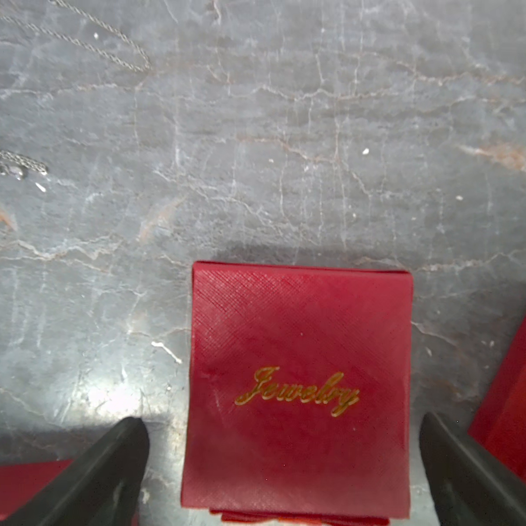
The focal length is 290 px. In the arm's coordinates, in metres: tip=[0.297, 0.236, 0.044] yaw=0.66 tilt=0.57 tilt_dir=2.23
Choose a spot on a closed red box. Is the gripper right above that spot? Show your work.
Closed red box: at (298, 356)
Where the gripper would land: (285, 416)
Offset right in the picture ≈ 0.005 m
Offset up in the picture ≈ 0.021 m
Picture right, in the arm's axes = (cos(yaw), sin(yaw)) = (cos(0.66), sin(0.66)) = (0.790, 0.613)
Picture up, in the arm's axes = (-sin(yaw), cos(yaw)) = (-0.613, 0.790)
Move = offset right · picture right + offset up · picture up = 0.005 · (0.790, 0.613) + 0.021 · (-0.613, 0.790) = (-0.009, 0.020) m
Goal = tip + move = (0.297, 0.236) + (-0.009, 0.020) = (0.288, 0.256) m
Distance to move = √((-0.009)² + 0.020²) = 0.022 m
Lined up (within 0.02 m)? 0.022 ≥ 0.02, so no
